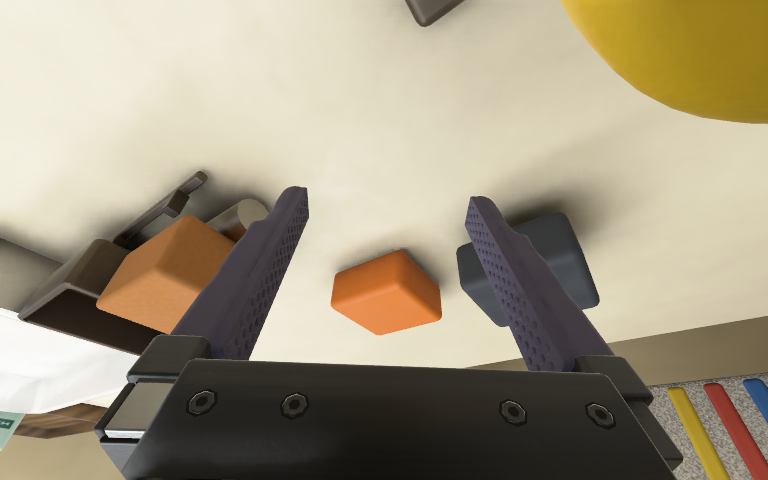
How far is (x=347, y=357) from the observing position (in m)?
0.641

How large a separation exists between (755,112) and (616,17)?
0.044ft

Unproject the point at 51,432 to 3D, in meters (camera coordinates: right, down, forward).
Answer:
(-1.424, 0.825, 1.405)

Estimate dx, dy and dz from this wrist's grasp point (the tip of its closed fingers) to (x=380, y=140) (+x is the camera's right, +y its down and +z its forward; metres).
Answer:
(-0.005, -0.062, 0.092)

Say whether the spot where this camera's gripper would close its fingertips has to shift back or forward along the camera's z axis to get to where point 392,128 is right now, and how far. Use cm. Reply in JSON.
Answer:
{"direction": "forward", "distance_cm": 8.3}

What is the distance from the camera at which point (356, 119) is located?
0.807 ft

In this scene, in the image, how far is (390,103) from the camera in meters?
0.235

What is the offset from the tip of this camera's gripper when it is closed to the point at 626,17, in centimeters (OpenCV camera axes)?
(1.2, 0.4, -14.8)

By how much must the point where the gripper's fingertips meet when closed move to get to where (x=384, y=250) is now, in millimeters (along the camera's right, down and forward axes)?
(-2, 29, 203)

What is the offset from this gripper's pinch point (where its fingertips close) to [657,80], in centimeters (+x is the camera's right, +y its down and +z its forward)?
(1.6, 0.6, -14.5)

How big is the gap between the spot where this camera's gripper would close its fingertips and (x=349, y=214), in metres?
0.163

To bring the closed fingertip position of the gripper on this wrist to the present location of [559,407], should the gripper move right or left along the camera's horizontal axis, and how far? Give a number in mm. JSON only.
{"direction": "right", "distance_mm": 28}

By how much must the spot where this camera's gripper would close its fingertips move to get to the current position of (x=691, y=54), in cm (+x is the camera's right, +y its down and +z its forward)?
(1.6, 0.6, -14.8)

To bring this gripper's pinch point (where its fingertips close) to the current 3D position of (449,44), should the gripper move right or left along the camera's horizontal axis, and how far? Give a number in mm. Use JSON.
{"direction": "right", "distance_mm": 39}

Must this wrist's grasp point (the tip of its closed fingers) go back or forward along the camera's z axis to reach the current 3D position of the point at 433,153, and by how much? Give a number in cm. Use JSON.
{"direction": "forward", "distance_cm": 10.0}

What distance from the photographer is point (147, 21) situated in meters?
0.200

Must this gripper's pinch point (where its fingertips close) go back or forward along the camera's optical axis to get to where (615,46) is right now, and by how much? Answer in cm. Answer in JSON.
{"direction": "back", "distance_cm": 14.6}

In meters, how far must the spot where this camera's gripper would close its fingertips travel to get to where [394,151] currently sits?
0.114
